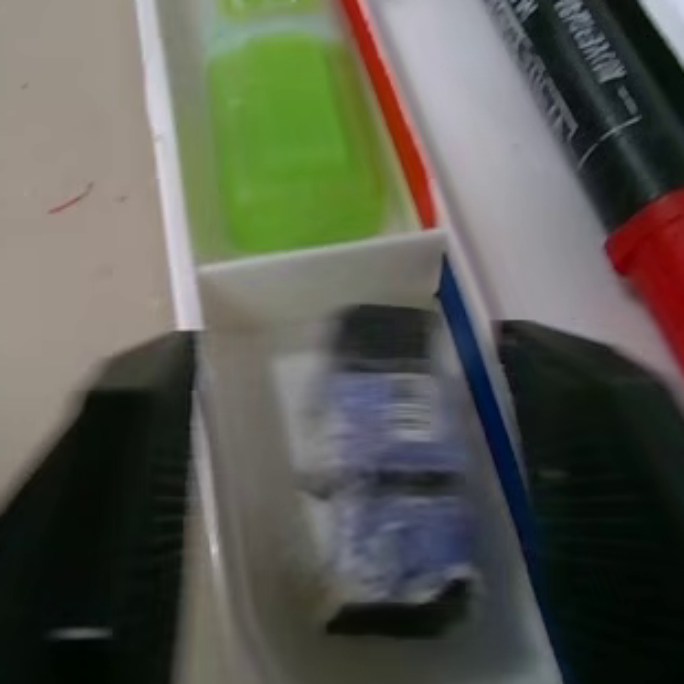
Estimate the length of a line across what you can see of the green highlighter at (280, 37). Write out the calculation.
True span ≈ 2.4 cm
Endpoints: (206, 48), (341, 29)
Span in pixels = √((341 - 206)² + (48 - 29)²) = 136 px
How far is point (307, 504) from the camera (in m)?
0.116
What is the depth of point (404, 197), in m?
0.135
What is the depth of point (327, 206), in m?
0.131
